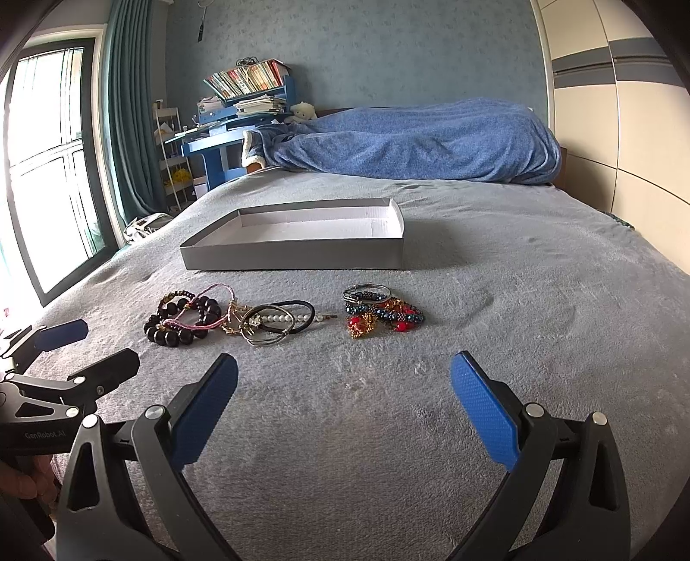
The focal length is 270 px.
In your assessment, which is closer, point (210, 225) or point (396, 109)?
point (210, 225)

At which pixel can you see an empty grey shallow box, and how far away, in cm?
(293,255), 29.5 cm

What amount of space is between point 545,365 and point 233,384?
0.204 m

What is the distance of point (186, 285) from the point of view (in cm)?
30.2

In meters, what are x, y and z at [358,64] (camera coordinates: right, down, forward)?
(0.110, -1.497, 1.356)

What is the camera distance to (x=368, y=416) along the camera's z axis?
0.140m

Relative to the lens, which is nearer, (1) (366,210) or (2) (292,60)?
(1) (366,210)

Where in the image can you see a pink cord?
(185, 317)

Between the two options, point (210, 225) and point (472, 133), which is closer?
point (210, 225)

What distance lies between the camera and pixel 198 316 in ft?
0.791

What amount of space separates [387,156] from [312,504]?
1.073 metres

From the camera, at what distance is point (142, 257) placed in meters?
0.384

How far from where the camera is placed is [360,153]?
994 mm

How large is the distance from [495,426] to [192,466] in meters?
0.147

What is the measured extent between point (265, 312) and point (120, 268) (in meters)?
0.345

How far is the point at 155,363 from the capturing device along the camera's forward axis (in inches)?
7.12

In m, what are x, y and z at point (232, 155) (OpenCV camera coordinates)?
(-0.908, -1.062, 1.889)

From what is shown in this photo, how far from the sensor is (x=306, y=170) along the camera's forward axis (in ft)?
3.554

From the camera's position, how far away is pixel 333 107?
1.564 m
